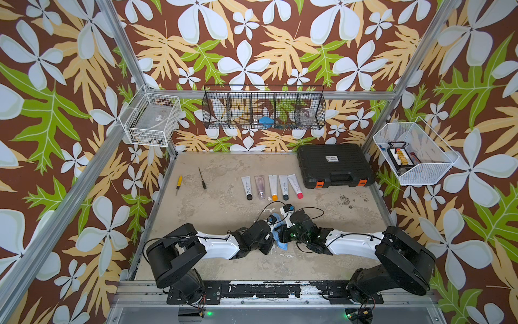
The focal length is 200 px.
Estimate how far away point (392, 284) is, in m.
0.517
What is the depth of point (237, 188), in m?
1.075
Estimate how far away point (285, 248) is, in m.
0.845
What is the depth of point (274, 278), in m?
0.796
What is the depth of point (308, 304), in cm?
74.0
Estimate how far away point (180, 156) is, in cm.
124.0
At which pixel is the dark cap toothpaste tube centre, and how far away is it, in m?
(283, 180), 1.080 m
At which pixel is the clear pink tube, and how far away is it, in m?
(260, 179), 1.106 m
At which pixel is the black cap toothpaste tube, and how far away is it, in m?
(246, 180), 1.091 m
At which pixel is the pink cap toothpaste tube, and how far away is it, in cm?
(292, 178), 110.9 cm
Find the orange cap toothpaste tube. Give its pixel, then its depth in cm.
(273, 178), 109.7 cm
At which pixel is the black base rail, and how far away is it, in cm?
(323, 292), 76.2 cm
